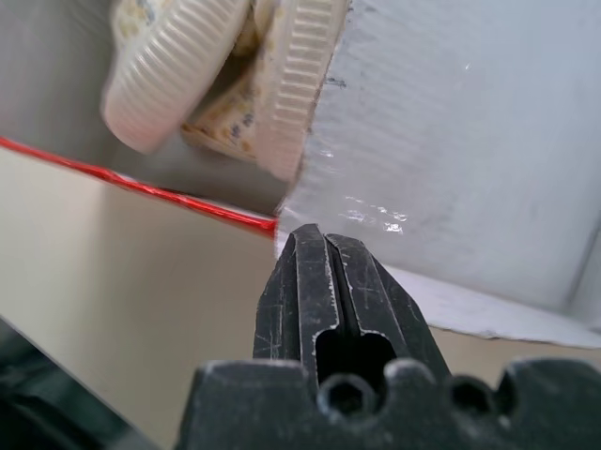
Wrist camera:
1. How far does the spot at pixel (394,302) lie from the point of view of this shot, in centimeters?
6.7 cm
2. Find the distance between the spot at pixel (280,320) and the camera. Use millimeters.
63 mm
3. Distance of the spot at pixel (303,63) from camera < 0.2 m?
yes
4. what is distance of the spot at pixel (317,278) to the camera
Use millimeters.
67 mm
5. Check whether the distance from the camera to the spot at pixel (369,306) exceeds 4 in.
no
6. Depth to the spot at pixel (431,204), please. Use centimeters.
12.4 cm
